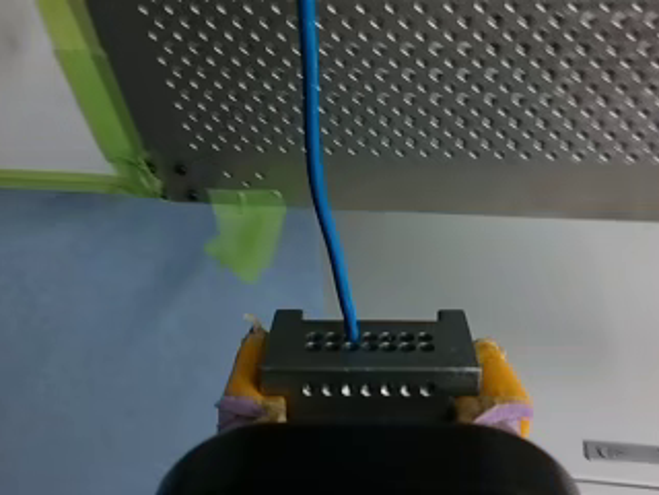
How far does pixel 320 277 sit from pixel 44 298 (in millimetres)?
333

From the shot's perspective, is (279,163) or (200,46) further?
(279,163)

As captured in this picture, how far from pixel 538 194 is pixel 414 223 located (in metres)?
0.266

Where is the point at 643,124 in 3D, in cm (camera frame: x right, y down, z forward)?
(22.8, -8.9, 44.4)

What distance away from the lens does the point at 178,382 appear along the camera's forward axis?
31.98 inches

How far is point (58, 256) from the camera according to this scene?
74.3 cm

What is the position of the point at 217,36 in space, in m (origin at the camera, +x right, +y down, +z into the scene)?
(-0.081, -0.154, 0.464)

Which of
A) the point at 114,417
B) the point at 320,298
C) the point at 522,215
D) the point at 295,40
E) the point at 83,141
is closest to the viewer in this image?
the point at 295,40

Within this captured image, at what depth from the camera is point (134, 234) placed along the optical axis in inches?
28.73

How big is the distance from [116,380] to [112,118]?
39.9cm

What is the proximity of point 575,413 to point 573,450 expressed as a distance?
0.183 ft

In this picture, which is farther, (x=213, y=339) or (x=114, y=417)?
(x=114, y=417)

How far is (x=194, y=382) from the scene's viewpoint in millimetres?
812

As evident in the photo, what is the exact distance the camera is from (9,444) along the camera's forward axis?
2.816 feet

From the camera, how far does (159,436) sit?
84.9cm

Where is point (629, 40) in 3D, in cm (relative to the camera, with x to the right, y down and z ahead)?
(19.7, -13.6, 40.5)

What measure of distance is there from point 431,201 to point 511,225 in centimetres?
22.1

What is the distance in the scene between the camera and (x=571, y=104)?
44.5 centimetres

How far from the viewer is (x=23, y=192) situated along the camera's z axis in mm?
695

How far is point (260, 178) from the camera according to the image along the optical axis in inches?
21.95

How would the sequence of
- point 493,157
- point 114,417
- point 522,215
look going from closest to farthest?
point 493,157
point 522,215
point 114,417

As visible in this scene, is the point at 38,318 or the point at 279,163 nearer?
the point at 279,163

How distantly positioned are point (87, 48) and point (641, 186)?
446mm
